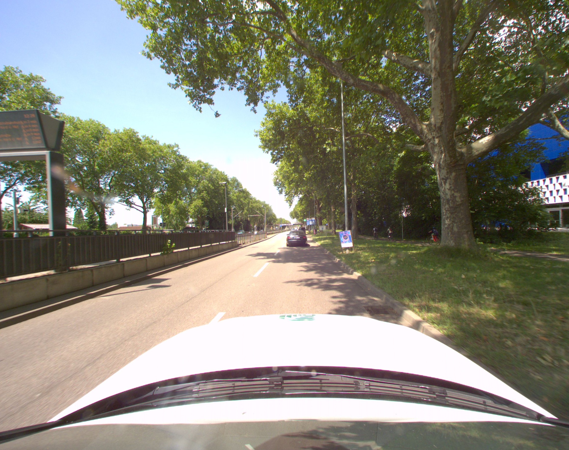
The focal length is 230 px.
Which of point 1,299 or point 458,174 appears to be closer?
point 1,299

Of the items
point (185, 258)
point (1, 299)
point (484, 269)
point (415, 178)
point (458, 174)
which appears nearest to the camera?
point (1, 299)

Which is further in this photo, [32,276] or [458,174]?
[458,174]

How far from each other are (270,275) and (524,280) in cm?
611

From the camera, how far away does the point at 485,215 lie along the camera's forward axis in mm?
19178

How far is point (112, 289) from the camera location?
5.82m

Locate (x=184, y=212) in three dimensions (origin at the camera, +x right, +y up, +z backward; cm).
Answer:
(-2602, 316, -6021)

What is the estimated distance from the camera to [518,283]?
4314 millimetres

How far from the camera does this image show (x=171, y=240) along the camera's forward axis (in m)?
9.50

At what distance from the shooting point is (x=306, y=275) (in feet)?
23.5

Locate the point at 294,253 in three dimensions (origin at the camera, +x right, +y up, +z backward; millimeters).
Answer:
(638, -1705, -13589)

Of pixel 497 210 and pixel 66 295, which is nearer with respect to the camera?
pixel 66 295

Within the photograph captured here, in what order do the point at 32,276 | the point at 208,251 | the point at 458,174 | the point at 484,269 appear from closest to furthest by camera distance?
the point at 32,276 → the point at 484,269 → the point at 458,174 → the point at 208,251

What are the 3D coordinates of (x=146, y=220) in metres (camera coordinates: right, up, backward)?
(-26.50, 0.85, -44.57)

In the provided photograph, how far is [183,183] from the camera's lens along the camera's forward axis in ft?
161

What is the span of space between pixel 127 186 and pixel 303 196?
3952 cm

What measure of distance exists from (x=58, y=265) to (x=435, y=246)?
35.4ft

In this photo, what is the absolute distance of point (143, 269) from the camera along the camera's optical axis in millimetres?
7671

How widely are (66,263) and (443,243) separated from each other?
36.3 feet

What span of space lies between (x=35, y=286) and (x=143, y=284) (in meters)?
1.99

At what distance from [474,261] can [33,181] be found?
35780 mm

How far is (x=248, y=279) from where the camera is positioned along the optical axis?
668 centimetres

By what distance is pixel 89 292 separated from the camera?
5.22 m
